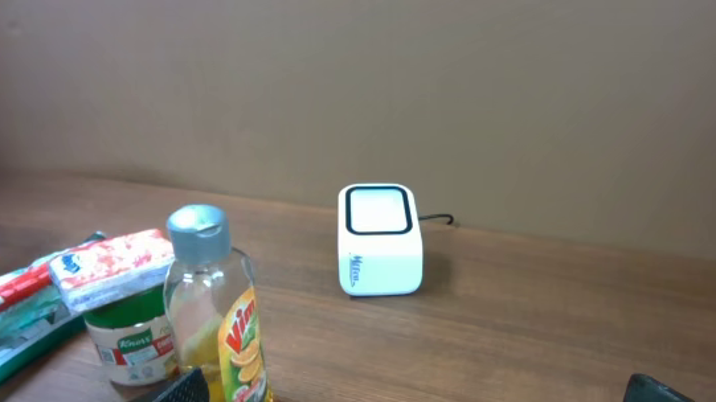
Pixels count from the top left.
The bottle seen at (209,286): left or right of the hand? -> left
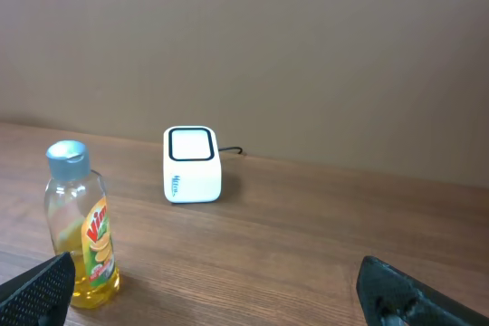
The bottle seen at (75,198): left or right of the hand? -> left
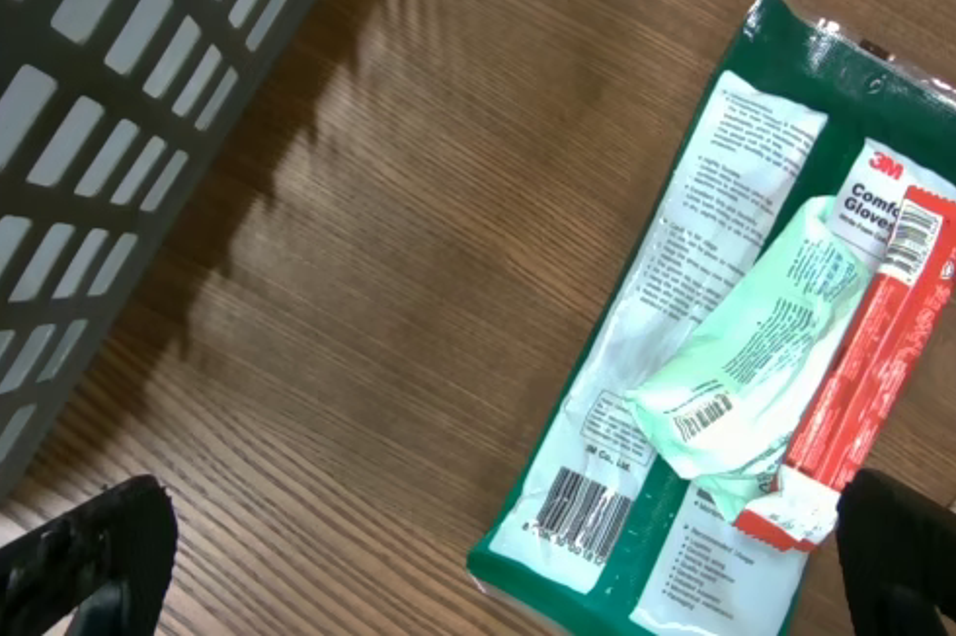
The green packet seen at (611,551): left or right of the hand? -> right
